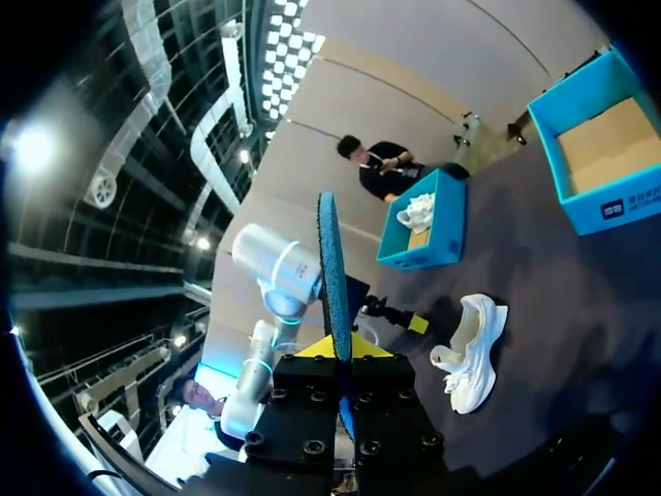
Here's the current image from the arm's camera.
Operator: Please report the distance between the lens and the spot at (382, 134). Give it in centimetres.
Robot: 198 cm.
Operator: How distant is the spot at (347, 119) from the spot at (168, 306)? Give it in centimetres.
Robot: 627 cm.
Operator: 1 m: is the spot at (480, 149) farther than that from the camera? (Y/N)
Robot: Y.
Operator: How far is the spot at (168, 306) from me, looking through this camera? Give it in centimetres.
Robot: 449 cm.
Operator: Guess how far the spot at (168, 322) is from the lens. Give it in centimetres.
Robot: 453 cm.
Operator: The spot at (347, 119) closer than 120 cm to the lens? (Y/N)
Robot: N.
